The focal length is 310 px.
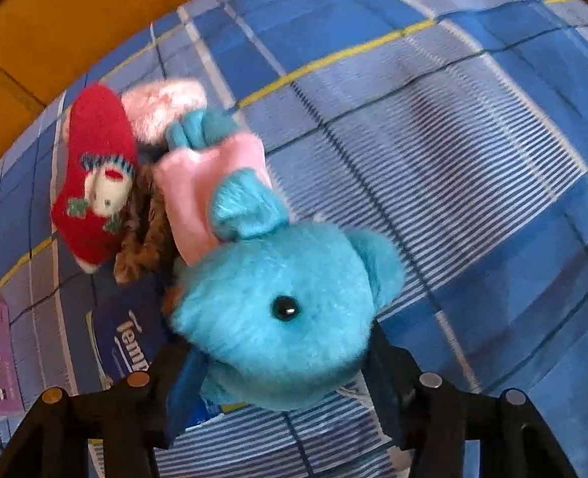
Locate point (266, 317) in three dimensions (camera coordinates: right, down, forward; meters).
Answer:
(-0.007, 0.021, 0.081)

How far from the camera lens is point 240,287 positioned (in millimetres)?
82

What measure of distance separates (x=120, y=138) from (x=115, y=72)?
177mm

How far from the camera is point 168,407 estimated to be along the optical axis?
0.205ft

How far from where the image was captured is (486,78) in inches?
5.98

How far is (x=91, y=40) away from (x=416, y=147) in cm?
38.7

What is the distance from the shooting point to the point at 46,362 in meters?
0.159

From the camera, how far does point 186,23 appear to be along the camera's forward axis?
24.0 centimetres

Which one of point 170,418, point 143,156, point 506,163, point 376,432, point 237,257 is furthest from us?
point 143,156

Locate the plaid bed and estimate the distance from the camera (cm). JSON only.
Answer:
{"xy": [465, 148], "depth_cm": 14.1}

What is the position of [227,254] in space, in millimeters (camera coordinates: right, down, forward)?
(-19, 5, 88)

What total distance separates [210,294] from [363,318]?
44 mm

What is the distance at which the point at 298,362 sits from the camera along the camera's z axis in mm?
81

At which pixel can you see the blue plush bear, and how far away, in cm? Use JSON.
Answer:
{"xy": [280, 313], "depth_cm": 8.1}

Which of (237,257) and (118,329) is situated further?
(118,329)

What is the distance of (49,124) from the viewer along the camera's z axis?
25.3 cm

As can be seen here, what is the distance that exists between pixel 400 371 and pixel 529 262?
9.4cm

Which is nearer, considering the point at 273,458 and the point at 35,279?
the point at 273,458

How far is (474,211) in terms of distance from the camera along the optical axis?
0.130 meters
